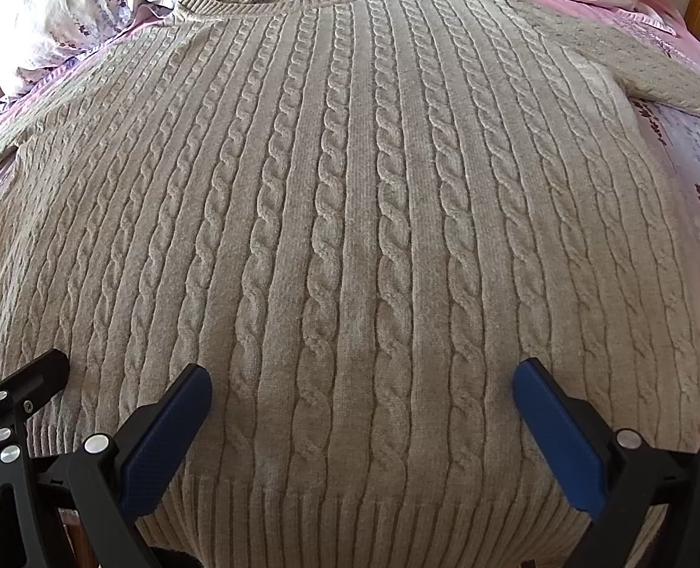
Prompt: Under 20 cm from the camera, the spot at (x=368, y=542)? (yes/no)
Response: yes

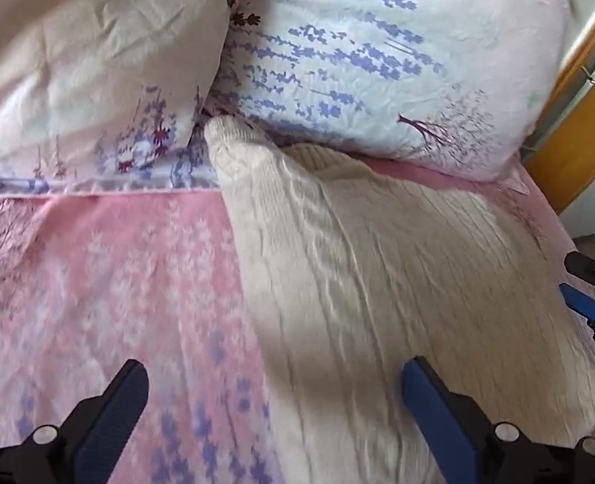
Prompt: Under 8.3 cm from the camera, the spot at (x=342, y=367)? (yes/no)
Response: no

